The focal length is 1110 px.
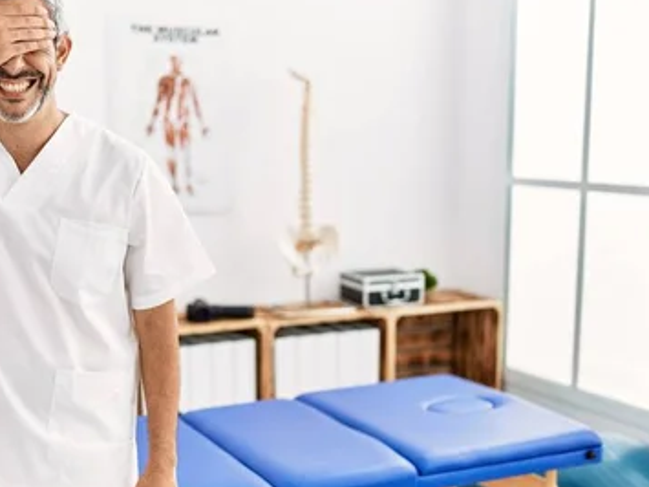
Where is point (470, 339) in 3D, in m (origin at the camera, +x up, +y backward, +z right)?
(-0.34, -3.98, 0.52)

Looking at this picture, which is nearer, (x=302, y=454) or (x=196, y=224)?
(x=302, y=454)

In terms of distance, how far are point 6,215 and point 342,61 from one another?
2.27m

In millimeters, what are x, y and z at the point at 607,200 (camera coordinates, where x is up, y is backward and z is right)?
(131, -3506, 869)

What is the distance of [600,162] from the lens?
139 inches

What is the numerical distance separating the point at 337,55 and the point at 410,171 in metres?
0.50

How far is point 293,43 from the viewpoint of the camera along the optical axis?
3709 mm

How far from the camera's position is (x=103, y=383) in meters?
1.74

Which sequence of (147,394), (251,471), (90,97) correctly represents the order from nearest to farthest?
(147,394), (251,471), (90,97)

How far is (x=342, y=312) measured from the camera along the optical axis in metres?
3.62

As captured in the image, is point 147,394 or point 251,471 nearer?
point 147,394

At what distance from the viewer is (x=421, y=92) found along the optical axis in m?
3.99

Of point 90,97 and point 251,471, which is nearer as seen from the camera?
point 251,471

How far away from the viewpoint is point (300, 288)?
381cm

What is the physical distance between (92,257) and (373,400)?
1312mm

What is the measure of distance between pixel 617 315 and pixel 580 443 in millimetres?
922

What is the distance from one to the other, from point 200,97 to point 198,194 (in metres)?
0.31

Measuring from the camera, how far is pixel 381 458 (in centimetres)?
244

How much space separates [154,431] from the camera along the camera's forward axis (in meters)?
1.80

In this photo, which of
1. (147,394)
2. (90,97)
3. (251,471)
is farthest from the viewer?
(90,97)

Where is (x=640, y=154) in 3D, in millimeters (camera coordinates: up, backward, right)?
(261, -3392, 935)

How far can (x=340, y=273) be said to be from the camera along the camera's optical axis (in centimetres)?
387

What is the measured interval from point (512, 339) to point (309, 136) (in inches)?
40.0
